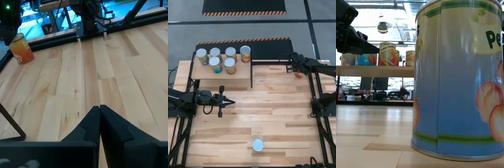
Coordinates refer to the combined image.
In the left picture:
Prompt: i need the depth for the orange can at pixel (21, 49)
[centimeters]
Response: ~54.2 cm.

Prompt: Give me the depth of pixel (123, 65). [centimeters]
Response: ~41.9 cm.

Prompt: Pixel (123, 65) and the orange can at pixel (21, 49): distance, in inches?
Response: ~14.3 in.

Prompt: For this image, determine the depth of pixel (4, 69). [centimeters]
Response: ~58.1 cm.

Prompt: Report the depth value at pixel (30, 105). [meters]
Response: ~0.372 m.

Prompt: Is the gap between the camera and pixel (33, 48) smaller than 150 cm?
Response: Yep.

